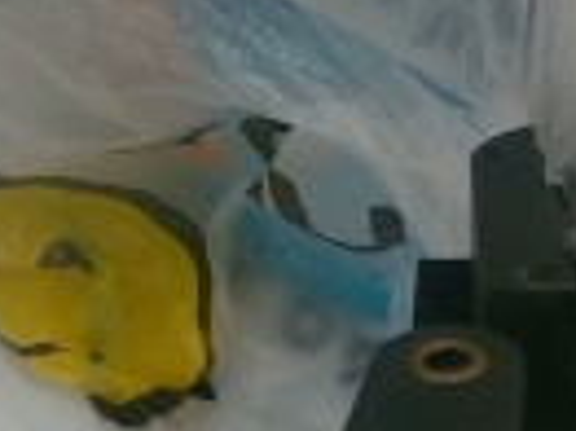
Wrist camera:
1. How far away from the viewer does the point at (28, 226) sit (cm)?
20.4 centimetres.
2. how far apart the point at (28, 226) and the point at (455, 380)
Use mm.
147 millimetres.
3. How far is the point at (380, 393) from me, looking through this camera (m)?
0.070 metres.
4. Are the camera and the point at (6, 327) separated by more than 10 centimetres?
Yes.
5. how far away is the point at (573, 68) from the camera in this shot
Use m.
0.108 metres.
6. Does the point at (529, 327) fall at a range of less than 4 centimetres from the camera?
No.
